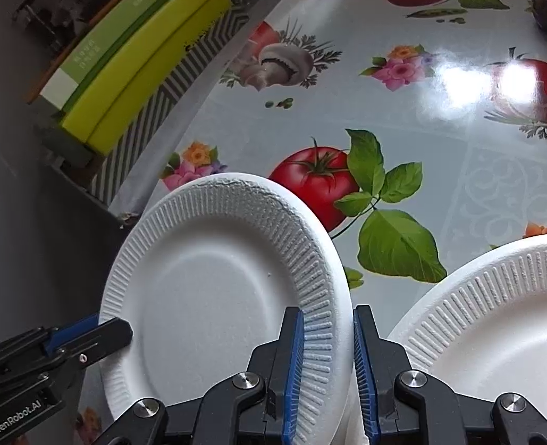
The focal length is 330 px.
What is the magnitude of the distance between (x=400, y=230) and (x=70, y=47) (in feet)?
1.552

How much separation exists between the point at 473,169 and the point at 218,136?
0.192m

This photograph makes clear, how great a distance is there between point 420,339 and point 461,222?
6.1 cm

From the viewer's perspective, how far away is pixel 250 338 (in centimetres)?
14.2

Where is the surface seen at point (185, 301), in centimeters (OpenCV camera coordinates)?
(-4.8, 4.2, 16.9)

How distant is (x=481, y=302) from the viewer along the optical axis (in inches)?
4.39

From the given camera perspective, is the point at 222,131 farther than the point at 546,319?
Yes

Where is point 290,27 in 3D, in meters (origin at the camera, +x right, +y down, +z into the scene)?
(0.010, -0.188, 0.276)

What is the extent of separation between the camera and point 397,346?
0.288 ft

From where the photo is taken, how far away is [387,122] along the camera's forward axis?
0.190 meters

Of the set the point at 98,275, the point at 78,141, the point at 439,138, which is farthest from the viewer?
the point at 98,275

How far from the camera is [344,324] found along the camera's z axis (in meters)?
0.110

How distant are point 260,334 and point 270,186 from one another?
0.068 m

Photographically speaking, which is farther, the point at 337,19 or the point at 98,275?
the point at 98,275

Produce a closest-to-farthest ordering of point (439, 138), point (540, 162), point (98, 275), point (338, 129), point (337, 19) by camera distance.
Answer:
point (540, 162) → point (439, 138) → point (338, 129) → point (337, 19) → point (98, 275)

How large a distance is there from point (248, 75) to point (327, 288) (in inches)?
8.58

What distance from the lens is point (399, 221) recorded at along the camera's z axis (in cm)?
15.8

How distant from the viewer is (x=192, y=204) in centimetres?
17.9

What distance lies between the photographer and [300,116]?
0.235 metres

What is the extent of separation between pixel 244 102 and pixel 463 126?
0.176 metres

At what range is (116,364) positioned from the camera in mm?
172

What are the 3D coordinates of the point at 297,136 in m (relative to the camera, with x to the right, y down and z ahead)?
(0.016, -0.061, 0.225)

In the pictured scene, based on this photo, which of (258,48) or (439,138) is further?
(258,48)
